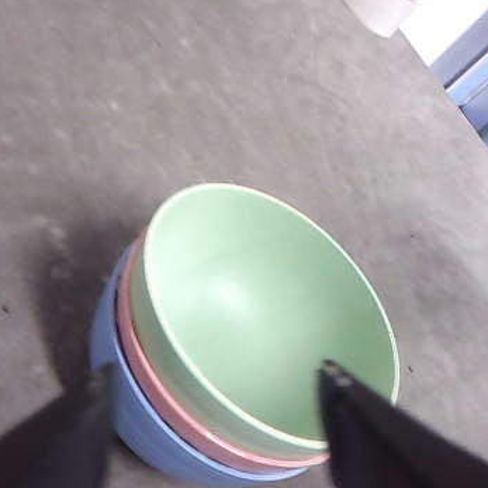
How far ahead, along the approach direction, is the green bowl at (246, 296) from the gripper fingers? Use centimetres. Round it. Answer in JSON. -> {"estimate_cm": 25}
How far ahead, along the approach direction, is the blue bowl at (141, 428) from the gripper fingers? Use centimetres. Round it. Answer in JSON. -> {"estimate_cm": 13}
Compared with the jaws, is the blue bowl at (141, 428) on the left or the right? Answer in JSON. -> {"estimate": "left"}
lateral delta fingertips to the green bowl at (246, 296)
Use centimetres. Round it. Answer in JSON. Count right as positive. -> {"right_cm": 2}
